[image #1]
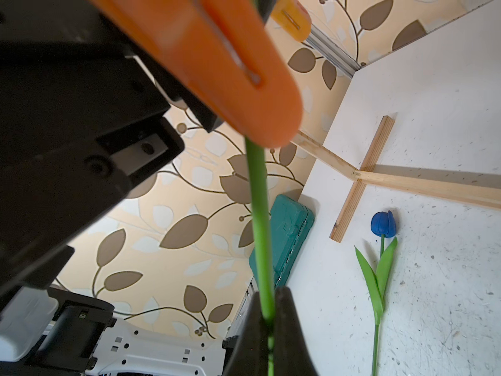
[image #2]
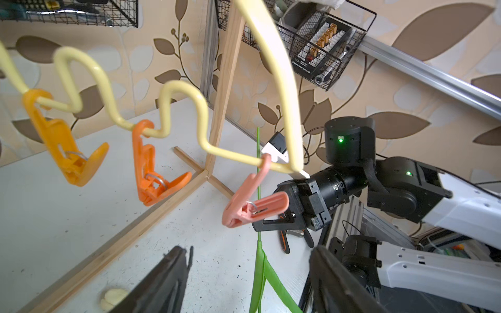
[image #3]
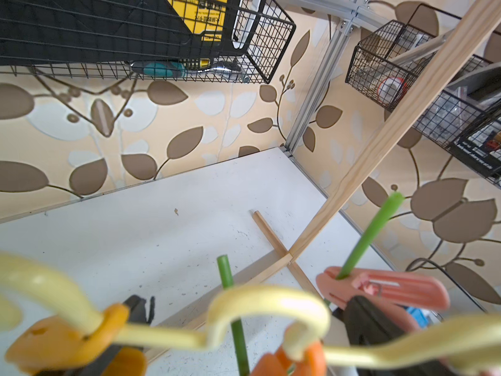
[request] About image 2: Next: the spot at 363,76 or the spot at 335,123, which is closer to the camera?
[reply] The spot at 335,123.
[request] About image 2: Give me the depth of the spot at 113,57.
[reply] Approx. 0.477 m.
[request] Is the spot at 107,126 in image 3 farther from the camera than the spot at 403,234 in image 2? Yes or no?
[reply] No.
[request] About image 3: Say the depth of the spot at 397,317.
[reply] Approx. 0.104 m.
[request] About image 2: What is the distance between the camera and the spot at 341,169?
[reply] Approx. 0.291 m.
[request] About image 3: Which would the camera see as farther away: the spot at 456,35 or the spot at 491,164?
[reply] The spot at 491,164.
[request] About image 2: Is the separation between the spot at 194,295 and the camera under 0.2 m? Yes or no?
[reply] No.
